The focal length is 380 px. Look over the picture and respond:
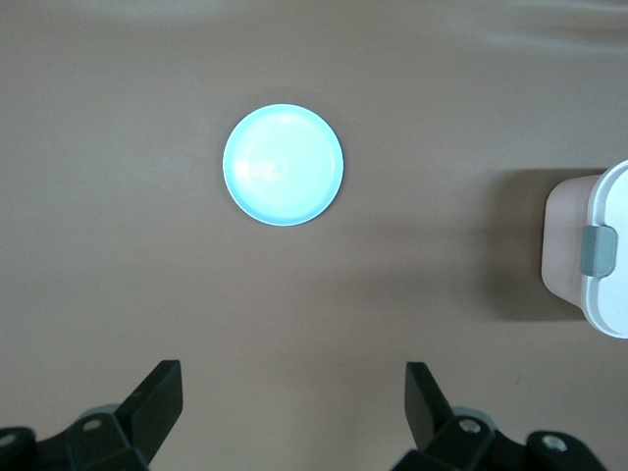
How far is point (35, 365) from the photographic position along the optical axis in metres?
0.629

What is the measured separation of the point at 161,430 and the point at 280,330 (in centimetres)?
51.0

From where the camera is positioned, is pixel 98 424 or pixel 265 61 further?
pixel 265 61

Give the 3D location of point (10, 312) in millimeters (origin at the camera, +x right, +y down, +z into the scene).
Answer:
(-502, 119, 617)

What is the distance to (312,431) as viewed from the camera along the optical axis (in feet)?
2.166

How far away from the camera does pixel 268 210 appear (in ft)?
1.980

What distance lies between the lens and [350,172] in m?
0.609

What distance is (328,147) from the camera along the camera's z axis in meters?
0.590

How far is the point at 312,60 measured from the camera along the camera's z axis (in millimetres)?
586

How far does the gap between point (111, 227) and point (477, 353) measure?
64.6cm

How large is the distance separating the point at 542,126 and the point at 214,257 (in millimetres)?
572

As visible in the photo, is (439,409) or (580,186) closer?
(439,409)

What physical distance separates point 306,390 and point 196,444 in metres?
0.215

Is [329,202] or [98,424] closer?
[98,424]

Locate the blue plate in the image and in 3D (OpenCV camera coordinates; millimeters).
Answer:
(285, 166), at (-50, -115, 597)

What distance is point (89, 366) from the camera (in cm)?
63.3

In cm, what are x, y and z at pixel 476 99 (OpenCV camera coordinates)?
(25.4, -22.3, 60.2)

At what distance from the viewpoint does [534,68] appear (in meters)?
0.599

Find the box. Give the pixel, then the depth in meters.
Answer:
(602, 250), 0.477 meters
